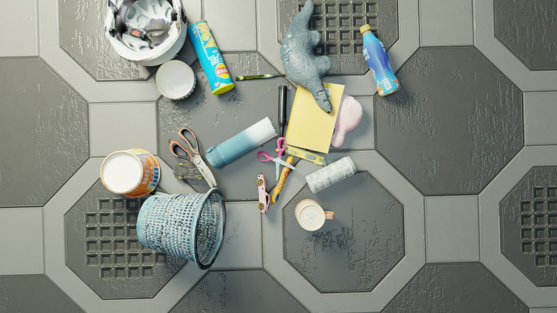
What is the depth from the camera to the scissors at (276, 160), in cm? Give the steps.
Opposite edges: (258, 152), (278, 180)
Actual span parallel to the image plane ≈ 10.5 cm
Span in pixels = √((278 − 258)² + (180 − 152)²) = 34 px
Focal length ≈ 400 px
Depth = focal length × actual span / span in pixels = 400 × 10.5 / 34 = 123.5 cm
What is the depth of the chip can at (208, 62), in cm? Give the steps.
Opposite edges: (195, 22), (225, 92)
Actual span parallel to the image plane ≈ 22.7 cm
Span in pixels = √((225 − 195)² + (92 − 22)²) = 76 px
Depth = focal length × actual span / span in pixels = 400 × 22.7 / 76 = 119.5 cm
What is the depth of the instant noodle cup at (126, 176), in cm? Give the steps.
Opposite edges: (99, 173), (160, 173)
Actual span parallel to the image plane ≈ 17.7 cm
Span in pixels = 160 − 99 = 61 px
Depth = focal length × actual span / span in pixels = 400 × 17.7 / 61 = 116.1 cm
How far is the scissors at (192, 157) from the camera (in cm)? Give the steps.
Opposite edges: (183, 127), (210, 188)
Actual span parallel to the image plane ≈ 19.8 cm
Span in pixels = √((210 − 183)² + (188 − 127)²) = 67 px
Depth = focal length × actual span / span in pixels = 400 × 19.8 / 67 = 118.2 cm
